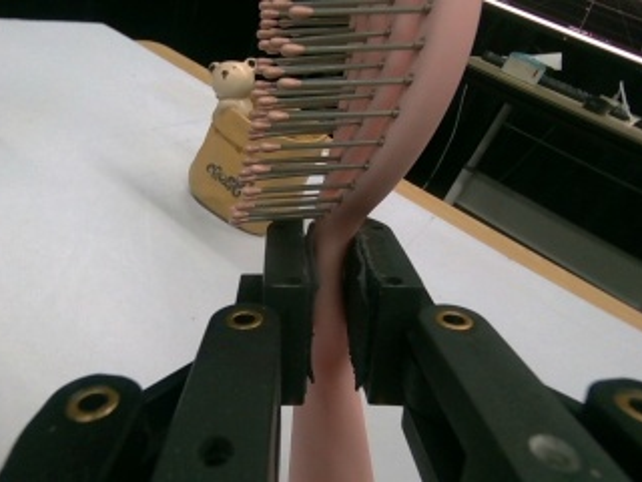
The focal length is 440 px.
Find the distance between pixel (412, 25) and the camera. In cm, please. 7.7 centimeters.
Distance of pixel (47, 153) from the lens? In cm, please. 29.6 centimeters.
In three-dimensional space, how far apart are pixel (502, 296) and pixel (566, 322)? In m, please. 0.056 meters.
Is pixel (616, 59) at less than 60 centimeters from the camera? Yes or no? No.
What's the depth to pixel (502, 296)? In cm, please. 36.0 centimeters.
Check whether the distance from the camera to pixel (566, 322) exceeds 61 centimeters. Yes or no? No.
